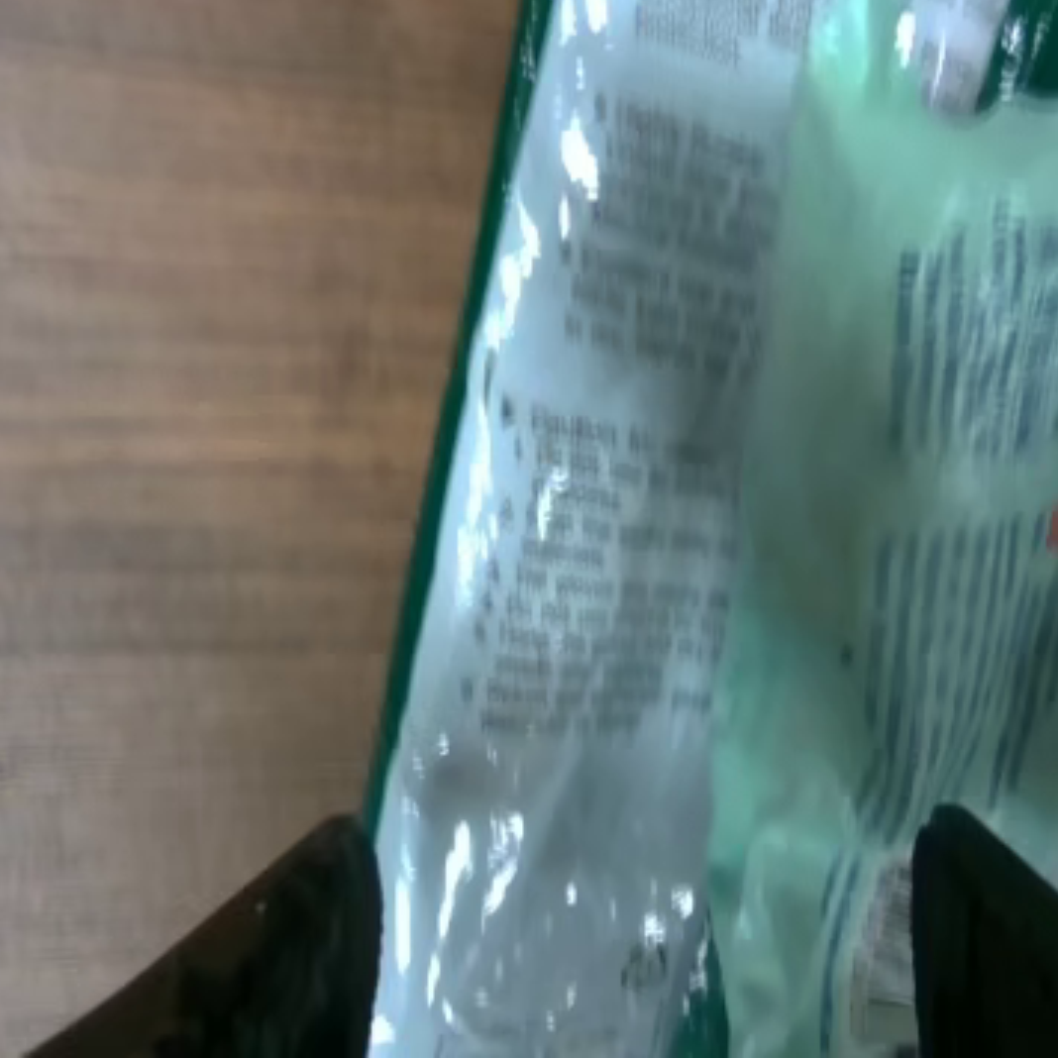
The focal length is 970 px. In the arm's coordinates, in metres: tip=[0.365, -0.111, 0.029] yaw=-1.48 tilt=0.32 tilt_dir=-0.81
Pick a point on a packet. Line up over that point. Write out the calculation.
Packet: at (539, 803)
Going straight down, the gripper lands at: (588, 743)
Gap right in the image ~ -0.007 m
Gap up in the image ~ -0.007 m
Image right, in the arm's axes = (cos(yaw), sin(yaw)) = (cos(-1.48), sin(-1.48)) = (0.091, -0.996)
Image up, in the arm's axes = (-sin(yaw), cos(yaw)) = (0.996, 0.091)
Move = gap right * image right + gap up * image up = -0.007 * (0.091, -0.996) + (-0.007) * (0.996, 0.091) = (-0.008, 0.006) m
New position = tip + move = (0.365, -0.111) + (-0.008, 0.006) = (0.357, -0.105) m
Distance to move = sqrt((-0.008)**2 + 0.006**2) = 0.010 m
Lined up already (within 0.02 m)? 0.010 < 0.02, so yes
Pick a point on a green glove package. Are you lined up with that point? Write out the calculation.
Green glove package: at (955, 254)
Going straight down, the gripper lands at: (588, 743)
Gap right in the image ~ 0.025 m
Gap up in the image ~ 0.059 m
Image right, in the arm's axes = (cos(yaw), sin(yaw)) = (cos(-1.48), sin(-1.48)) = (0.091, -0.996)
Image up, in the arm's axes = (-sin(yaw), cos(yaw)) = (0.996, 0.091)
Move = gap right * image right + gap up * image up = 0.025 * (0.091, -0.996) + 0.059 * (0.996, 0.091) = (0.061, -0.020) m
New position = tip + move = (0.365, -0.111) + (0.061, -0.020) = (0.426, -0.131) m
Distance to move = sqrt(0.061**2 + (-0.020)**2) = 0.064 m
Lined up (within 0.02 m)? 0.064 >= 0.02, so no
